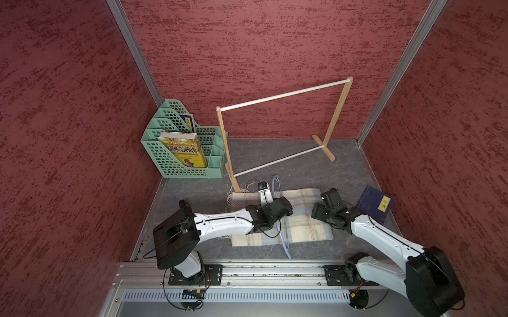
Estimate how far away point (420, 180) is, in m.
0.810
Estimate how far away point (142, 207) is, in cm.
92.1
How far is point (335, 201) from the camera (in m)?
0.685
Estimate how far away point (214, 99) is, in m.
1.041
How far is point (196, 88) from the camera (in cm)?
99.4
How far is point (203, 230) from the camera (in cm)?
45.7
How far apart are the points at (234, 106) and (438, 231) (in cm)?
90.6
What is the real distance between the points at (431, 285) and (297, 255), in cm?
47.2
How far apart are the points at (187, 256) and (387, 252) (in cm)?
50.9
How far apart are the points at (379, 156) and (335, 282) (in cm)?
71.6
